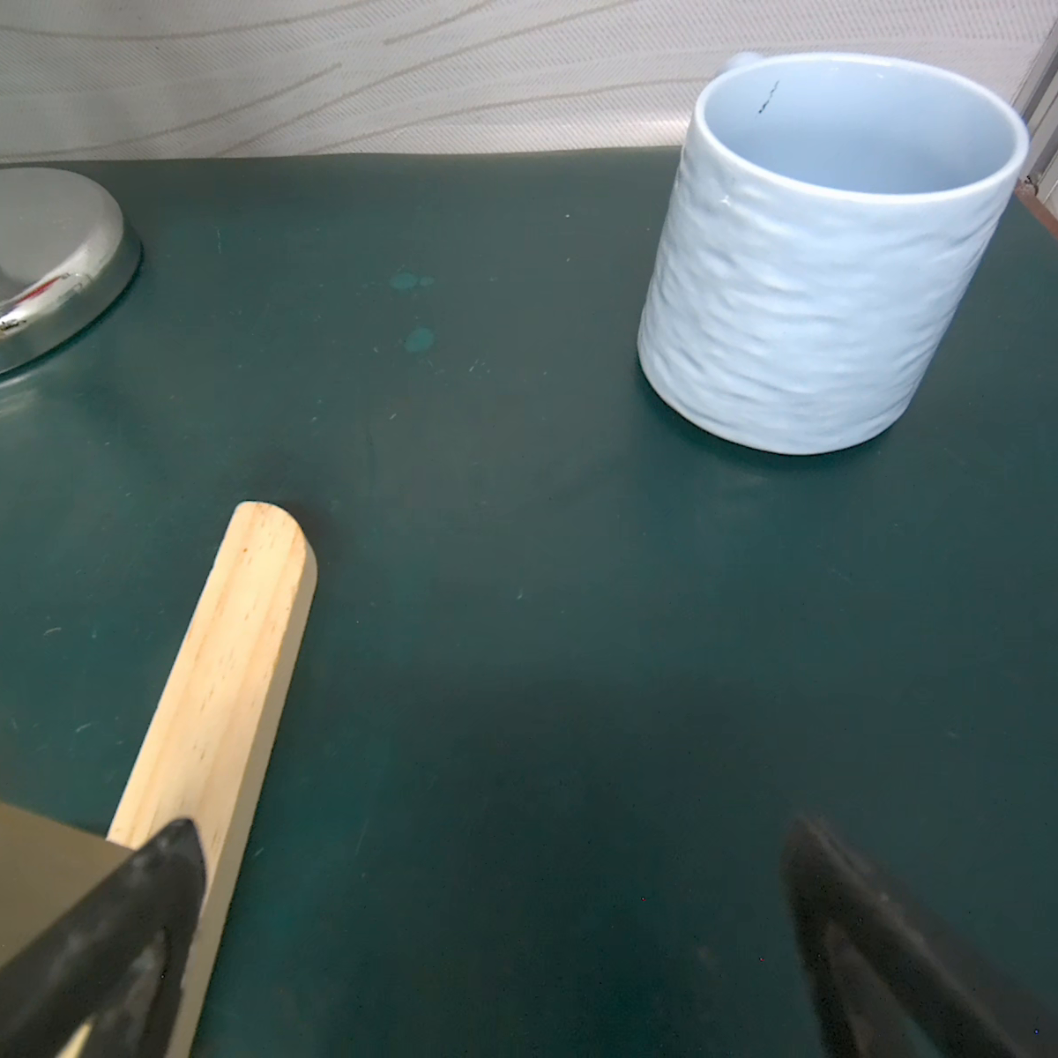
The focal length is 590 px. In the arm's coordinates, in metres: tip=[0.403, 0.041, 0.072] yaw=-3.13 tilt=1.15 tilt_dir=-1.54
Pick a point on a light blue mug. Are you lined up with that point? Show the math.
Light blue mug: at (822, 265)
Where the gripper would land if lowered straight down: (502, 920)
Gap right in the image ~ 0.096 m
Gap up in the image ~ 0.144 m
Image right, in the arm's axes = (cos(yaw), sin(yaw)) = (cos(-3.13), sin(-3.13)) = (-1.000, -0.012)
Image up, in the arm's axes = (-sin(yaw), cos(yaw)) = (0.012, -1.000)
Move = gap right * image right + gap up * image up = 0.096 * (-1.000, -0.012) + 0.144 * (0.012, -1.000) = (-0.094, -0.145) m
Target = tip + move = (0.403, 0.041) + (-0.094, -0.145) = (0.309, -0.104) m
Length of the move = sqrt((-0.094)**2 + (-0.145)**2) = 0.173 m
Lined up (within 0.02 m)? 0.173 >= 0.02, so no
